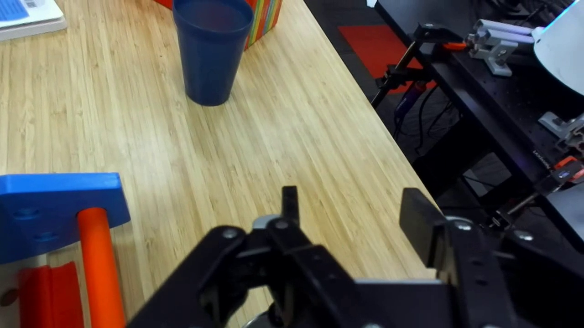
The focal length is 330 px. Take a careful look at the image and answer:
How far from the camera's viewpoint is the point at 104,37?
44.9 cm

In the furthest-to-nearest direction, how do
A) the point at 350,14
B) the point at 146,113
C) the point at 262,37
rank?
the point at 350,14 → the point at 262,37 → the point at 146,113

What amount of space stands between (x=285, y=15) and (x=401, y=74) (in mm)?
234

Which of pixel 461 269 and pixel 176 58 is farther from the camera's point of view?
pixel 176 58

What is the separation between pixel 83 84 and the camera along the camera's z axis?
0.40 metres

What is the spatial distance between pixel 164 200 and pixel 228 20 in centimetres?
21.1

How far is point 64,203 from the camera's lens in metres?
0.23

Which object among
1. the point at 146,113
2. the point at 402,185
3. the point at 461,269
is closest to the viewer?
the point at 461,269

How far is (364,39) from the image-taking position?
7.447 feet

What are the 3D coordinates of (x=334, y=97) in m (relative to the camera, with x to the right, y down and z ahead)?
(0.065, -0.104, 0.510)

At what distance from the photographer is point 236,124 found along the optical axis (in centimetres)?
42.9

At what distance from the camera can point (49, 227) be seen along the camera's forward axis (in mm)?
252

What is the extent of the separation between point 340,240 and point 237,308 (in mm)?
269

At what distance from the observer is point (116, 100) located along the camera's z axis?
15.68 inches

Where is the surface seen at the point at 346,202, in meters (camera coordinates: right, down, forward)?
(0.066, 0.045, 0.407)

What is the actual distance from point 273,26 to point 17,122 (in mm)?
388

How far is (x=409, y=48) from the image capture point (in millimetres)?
563

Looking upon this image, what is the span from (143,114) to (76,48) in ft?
0.44

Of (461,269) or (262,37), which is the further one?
(262,37)

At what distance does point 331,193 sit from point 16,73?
390mm

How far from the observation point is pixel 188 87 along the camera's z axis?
0.42 meters

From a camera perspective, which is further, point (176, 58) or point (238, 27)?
point (176, 58)

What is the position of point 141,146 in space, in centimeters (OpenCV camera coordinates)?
(-16.7, -2.2, 37.3)
